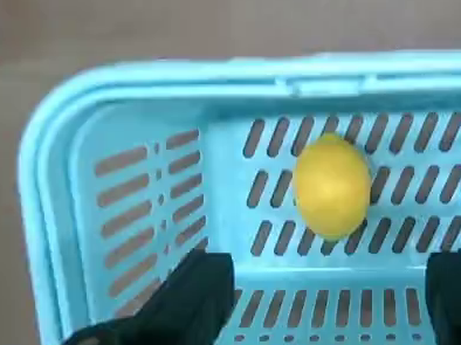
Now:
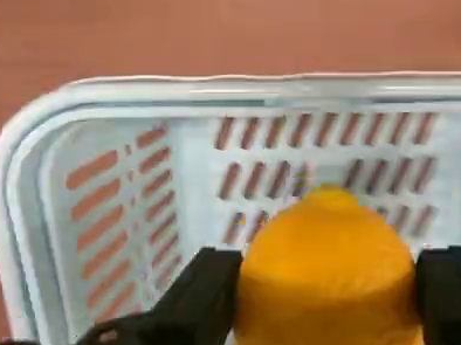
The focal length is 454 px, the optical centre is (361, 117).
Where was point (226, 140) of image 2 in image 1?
[254, 146]
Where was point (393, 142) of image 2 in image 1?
[418, 146]
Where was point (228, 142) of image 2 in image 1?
[257, 147]
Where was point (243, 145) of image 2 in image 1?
[271, 151]
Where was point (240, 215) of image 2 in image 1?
[267, 223]
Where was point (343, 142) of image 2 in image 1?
[368, 147]
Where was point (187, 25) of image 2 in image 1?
[219, 35]
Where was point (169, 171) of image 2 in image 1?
[198, 175]
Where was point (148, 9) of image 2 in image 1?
[183, 21]
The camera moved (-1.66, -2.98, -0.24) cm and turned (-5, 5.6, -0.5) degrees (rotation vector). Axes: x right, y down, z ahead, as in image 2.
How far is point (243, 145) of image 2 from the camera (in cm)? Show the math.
In image 1: (271, 151)
Lens distortion: small
With the camera's turn undone = (271, 151) rotated by (5, -5.6, 0.5) degrees = (224, 111)
Disparity in y = 111 - 145 = -34 px
Pixels from centre = 111 - 117 = -6 px
Depth = (focal length * move down - pixels from centre * move ahead) / disparity = (454 * (-2.98) - (-6) * (-0.24)) / (-34) = (-1352.92 - 1.44) / (-34) = -1354.36 / (-34) = 39.8 cm
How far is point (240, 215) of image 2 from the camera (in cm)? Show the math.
In image 1: (267, 223)
Lens distortion: small
With the camera's turn undone = (267, 223) rotated by (5, -5.6, 0.5) degrees = (221, 183)
Disparity in y = 183 - 215 = -32 px
Pixels from centre = 183 - 117 = 66 px
Depth = (focal length * move down - pixels from centre * move ahead) / disparity = (454 * (-2.98) - 66 * (-0.24)) / (-32) = (-1352.92 - (-15.84)) / (-32) = -1337.08 / (-32) = 41.8 cm
